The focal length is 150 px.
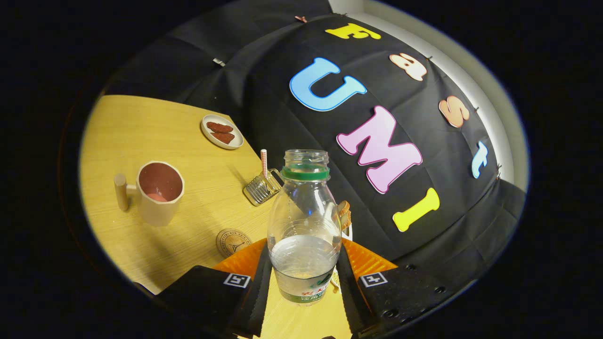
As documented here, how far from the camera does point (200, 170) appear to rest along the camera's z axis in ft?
1.175

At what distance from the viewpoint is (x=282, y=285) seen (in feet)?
0.359

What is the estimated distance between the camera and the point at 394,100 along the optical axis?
0.555 metres

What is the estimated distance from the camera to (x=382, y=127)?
1.920 feet

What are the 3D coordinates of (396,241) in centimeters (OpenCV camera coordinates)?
(49.0, 40.9, 65.6)

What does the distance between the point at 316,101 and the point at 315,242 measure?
69.1cm

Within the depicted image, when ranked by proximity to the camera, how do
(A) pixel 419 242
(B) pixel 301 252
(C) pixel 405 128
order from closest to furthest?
(B) pixel 301 252
(C) pixel 405 128
(A) pixel 419 242

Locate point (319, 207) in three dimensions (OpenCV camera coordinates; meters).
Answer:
(0.009, 0.023, 0.097)

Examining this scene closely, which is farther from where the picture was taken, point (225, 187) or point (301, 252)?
point (225, 187)

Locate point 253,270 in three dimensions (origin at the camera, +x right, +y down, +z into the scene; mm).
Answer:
(-34, 72, 79)

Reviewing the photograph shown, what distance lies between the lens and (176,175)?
175mm

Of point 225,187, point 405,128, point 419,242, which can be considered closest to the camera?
point 225,187

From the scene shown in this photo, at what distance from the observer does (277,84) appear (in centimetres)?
65.2

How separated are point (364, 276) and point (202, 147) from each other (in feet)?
1.827

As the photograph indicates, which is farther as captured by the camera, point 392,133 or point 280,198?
point 392,133

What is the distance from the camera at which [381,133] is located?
0.590m

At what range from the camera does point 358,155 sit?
0.625m

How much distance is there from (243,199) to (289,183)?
0.359 metres

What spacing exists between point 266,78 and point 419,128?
83.4 cm

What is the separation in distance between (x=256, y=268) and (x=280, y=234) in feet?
0.110

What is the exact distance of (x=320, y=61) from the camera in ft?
1.916

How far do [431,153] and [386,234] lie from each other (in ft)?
1.700

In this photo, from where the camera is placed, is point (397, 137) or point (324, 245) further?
point (397, 137)
